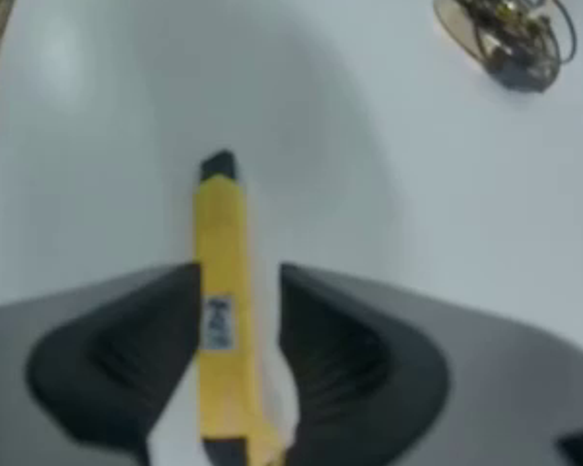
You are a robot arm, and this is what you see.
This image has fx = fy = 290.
Q: farther from camera: point (356, 125) or point (166, 121)?
A: point (356, 125)
Q: Point (84, 98) nearer to the lens than point (447, 164)?
A: yes
Q: What's the range from the camera to point (232, 43)?
A: approx. 18.7 centimeters
Q: Depth estimate for point (158, 22), please.
A: approx. 17.8 centimeters
Q: is point (459, 148) closer than 10 centimeters to the camera
A: no
